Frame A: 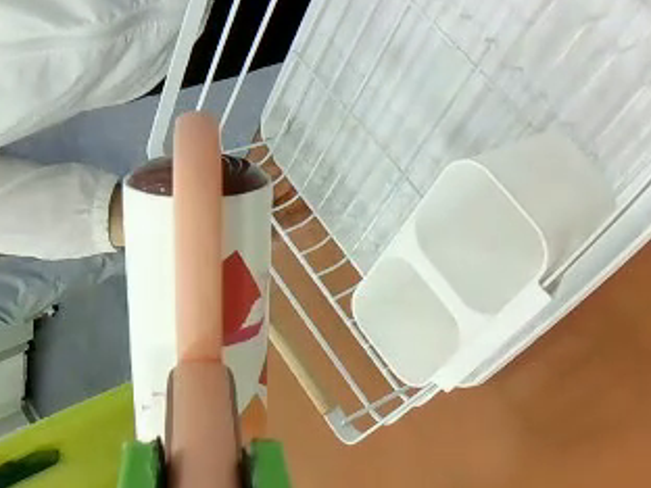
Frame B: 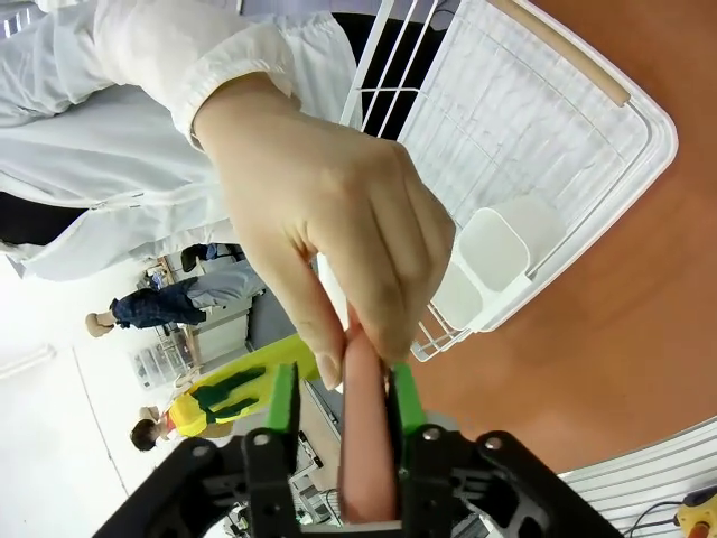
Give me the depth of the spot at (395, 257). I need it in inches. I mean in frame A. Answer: ~17.7 in
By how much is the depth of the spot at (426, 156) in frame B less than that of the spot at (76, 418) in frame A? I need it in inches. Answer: 92.8 in
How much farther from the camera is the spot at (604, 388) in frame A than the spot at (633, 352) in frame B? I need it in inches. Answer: 4.8 in
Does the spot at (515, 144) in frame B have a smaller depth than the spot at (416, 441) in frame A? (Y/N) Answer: Y
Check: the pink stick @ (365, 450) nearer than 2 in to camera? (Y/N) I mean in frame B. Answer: N
